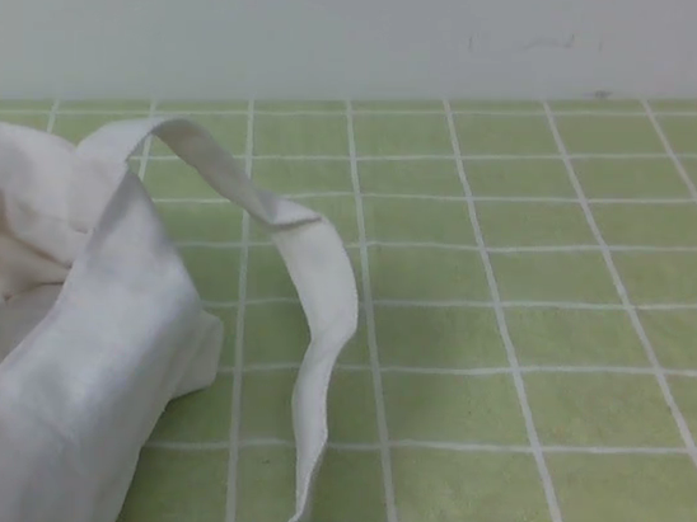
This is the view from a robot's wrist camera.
Roughly how far is the point at <574, 418> from the point at <272, 186> in the actual scene in cm? Roughly is fine.
=> 19 cm.
ok so the point at <79, 404> and the point at <436, 178>, which one is further away from the camera in this shot
=> The point at <436, 178>.
Distance of the point at <574, 418> from the lens in cm? Roughly is fine.
=> 39 cm.
Give me the depth of the point at <272, 186>. (in cm) Roughly is fine.
=> 52 cm.
which of the point at <534, 304> and the point at <136, 203> does the camera see from farther away
=> The point at <534, 304>.
What distance separates the point at <68, 15> from the camera in cm? Roughly is fine.
=> 56 cm.
